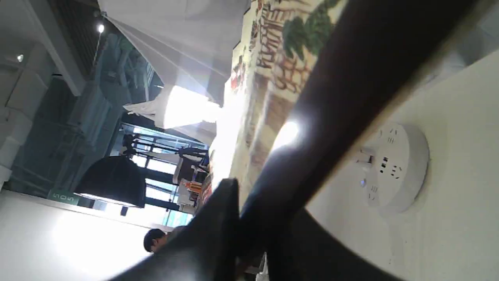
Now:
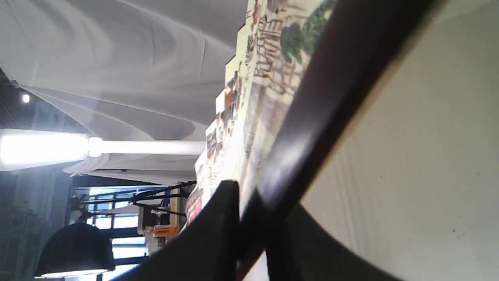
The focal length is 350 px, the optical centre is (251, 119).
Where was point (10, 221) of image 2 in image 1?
[61, 137]
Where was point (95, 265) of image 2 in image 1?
[128, 199]
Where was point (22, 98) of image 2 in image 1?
[97, 27]
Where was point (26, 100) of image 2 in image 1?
[101, 30]
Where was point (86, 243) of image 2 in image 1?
[124, 176]
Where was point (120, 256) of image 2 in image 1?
[150, 196]
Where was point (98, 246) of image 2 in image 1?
[135, 183]
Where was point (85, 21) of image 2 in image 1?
out of view
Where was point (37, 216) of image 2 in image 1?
[85, 138]
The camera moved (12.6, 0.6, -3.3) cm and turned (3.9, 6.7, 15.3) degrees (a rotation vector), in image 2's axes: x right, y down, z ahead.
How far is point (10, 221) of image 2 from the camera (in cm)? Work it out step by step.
Same point in image 1: (61, 137)
Lens distortion: small
Corrected for the turn = (61, 137) rotated by (-3.9, -6.7, -15.3) degrees = (18, 223)
Parallax in x = 18 - 10 = 8 px, too small to triangulate
Depth by eye: about 451.4 cm
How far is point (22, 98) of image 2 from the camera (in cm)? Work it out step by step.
Same point in image 1: (97, 27)
Lens distortion: small
Corrected for the turn = (97, 27) rotated by (-3.9, -6.7, -15.3) degrees = (31, 98)
Parallax in x = 31 - 22 = 9 px, too small to triangulate
Depth by eye: about 452.3 cm
